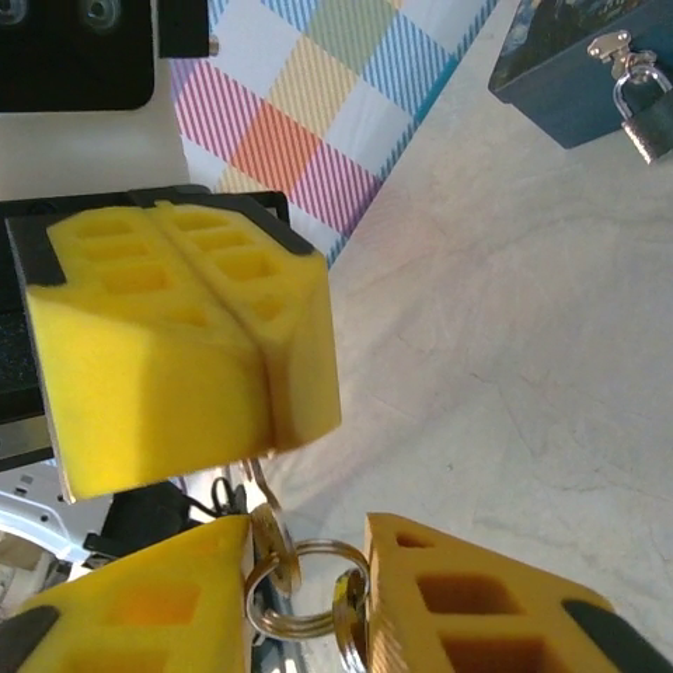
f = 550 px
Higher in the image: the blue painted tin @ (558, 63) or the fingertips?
The blue painted tin @ (558, 63).
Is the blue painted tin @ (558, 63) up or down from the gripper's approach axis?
Up.
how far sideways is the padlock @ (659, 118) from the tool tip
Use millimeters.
Right 191 mm.
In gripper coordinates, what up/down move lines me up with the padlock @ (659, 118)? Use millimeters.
Up 49 mm.
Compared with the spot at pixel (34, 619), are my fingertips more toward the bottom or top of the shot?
Top.
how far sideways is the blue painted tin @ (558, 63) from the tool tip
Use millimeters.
Right 147 mm.
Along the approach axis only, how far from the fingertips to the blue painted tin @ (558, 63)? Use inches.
11.3 in.
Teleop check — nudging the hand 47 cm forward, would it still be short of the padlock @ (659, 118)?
No.
